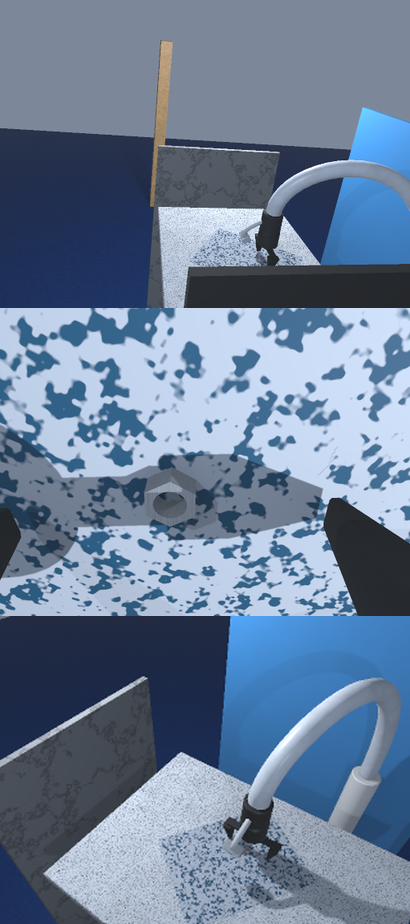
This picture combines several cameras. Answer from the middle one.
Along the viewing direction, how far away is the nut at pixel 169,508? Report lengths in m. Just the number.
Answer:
0.102
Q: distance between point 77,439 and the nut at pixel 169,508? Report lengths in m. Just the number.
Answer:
0.037
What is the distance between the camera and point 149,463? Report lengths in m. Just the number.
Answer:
0.097
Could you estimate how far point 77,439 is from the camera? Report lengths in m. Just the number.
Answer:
0.092
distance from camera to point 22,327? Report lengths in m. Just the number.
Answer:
0.075
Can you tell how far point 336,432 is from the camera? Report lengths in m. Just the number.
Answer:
0.092
